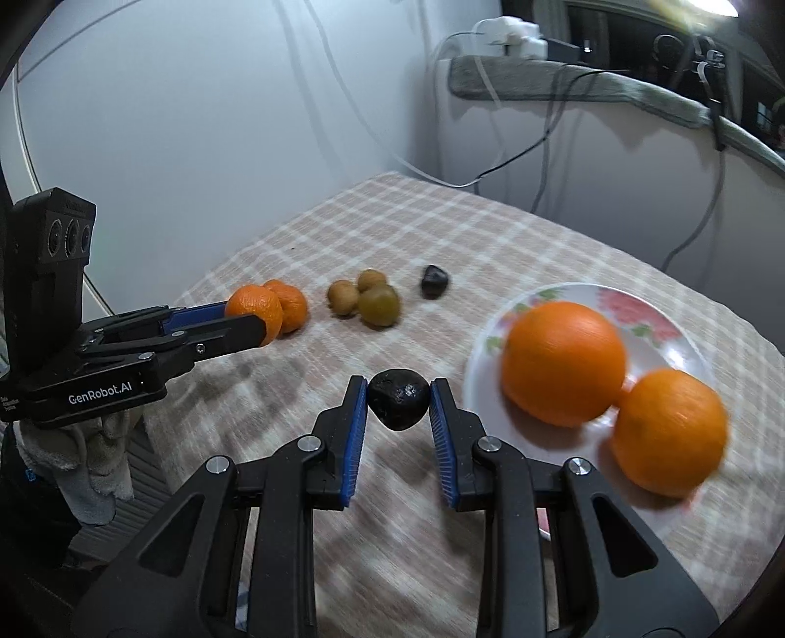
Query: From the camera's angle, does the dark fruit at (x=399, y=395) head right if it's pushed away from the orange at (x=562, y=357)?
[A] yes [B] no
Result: B
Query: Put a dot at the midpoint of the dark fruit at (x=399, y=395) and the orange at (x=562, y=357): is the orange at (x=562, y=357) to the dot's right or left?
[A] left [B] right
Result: B
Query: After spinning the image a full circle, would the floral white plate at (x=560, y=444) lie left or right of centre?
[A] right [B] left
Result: A
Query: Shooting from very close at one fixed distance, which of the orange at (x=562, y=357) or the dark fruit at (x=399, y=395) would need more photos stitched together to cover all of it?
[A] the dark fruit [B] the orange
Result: B
